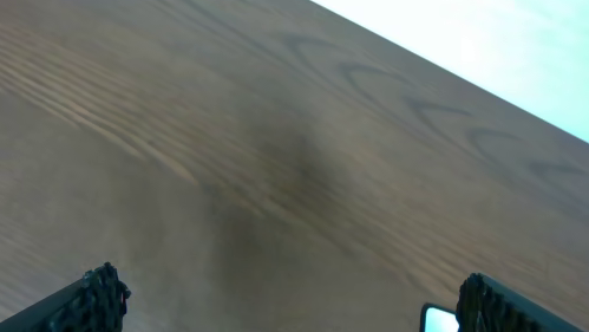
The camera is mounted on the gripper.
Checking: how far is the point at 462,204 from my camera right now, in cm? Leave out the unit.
48.5

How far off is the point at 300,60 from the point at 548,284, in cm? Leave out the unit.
41.9

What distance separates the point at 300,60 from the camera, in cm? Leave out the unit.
52.0

